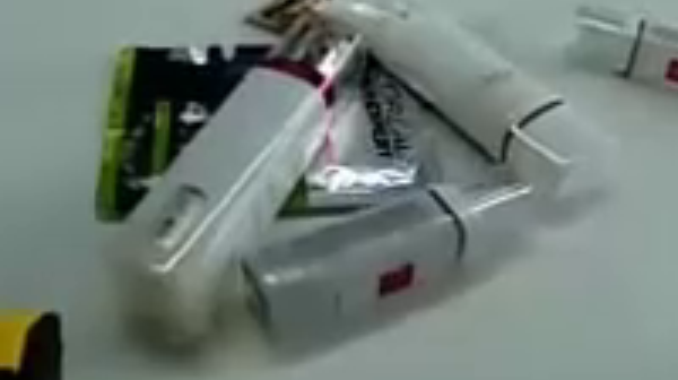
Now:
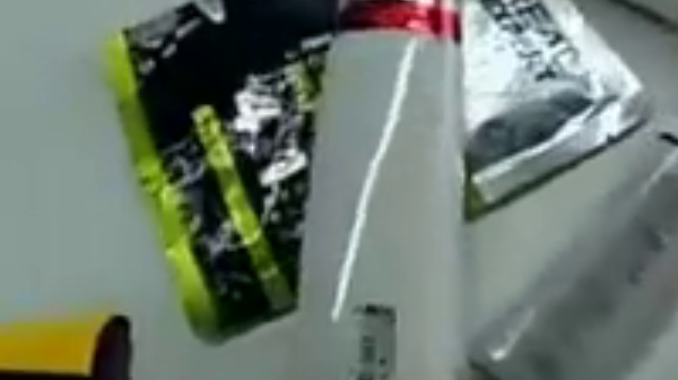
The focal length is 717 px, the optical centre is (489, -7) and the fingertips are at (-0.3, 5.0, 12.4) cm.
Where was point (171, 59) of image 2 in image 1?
[158, 71]
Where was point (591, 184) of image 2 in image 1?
[370, 214]
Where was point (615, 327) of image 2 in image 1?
[348, 301]
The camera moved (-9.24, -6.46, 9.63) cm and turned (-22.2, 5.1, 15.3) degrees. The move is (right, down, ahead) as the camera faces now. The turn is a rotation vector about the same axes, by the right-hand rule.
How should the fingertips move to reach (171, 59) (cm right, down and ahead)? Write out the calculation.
Same point in image 1: (158, 71)
Lens distortion: too large to triangulate
Depth ≈ 23.6 cm
Right of the camera ≈ -11.3 cm
Down from the camera ≈ 2.3 cm
From the fingertips = (right, down, depth) - fingertips = (-11.3, 2.3, 23.6) - (-0.3, 5.0, 12.4) = (-11.0, -2.7, 11.2) cm
Between the fingers? no
